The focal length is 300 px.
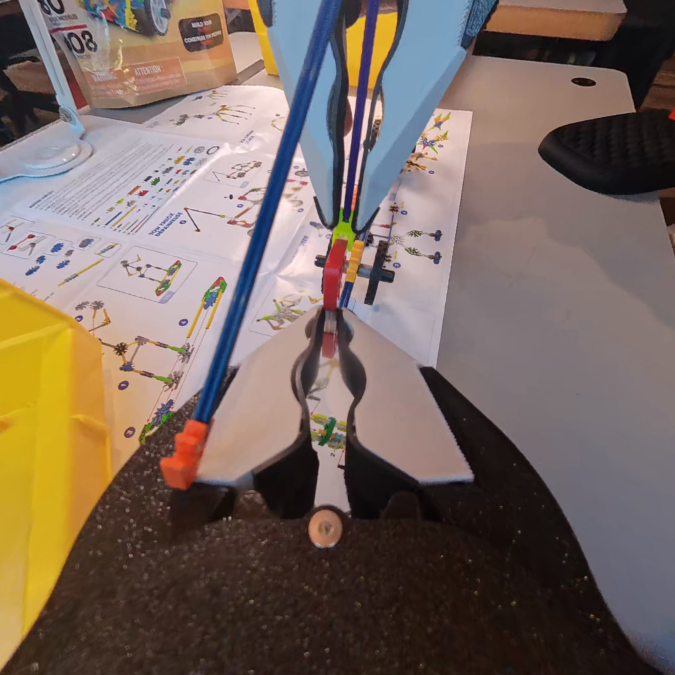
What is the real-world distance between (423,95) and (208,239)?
23.6 centimetres

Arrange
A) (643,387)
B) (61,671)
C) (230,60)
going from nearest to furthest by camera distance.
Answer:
1. (61,671)
2. (643,387)
3. (230,60)

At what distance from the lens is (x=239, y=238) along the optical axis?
0.929ft

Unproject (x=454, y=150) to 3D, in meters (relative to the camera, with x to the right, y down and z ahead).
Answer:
(0.143, -0.230, 0.370)

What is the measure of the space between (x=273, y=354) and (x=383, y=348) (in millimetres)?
38

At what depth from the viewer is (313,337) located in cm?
11.2

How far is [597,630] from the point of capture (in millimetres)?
44

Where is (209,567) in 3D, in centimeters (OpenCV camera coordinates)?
(-2.0, 3.6, 4.7)

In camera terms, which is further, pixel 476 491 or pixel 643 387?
pixel 643 387

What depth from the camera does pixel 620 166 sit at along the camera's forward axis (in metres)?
0.31

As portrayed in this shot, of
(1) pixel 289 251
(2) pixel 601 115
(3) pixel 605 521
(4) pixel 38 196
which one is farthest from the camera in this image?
(2) pixel 601 115

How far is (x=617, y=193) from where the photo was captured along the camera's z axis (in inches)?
12.38

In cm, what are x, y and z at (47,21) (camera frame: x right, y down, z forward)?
(-36.5, -39.8, 37.4)

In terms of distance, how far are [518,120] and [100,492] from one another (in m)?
0.58

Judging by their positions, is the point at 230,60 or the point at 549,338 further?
the point at 230,60

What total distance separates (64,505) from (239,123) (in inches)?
18.43

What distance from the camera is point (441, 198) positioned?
1.040ft

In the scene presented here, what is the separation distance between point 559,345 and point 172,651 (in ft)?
0.84

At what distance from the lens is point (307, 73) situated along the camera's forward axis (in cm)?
7.6

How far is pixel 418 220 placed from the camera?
0.30 meters

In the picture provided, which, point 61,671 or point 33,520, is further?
point 33,520

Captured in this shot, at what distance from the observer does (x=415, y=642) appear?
0.131 feet

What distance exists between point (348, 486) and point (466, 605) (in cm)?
12.8
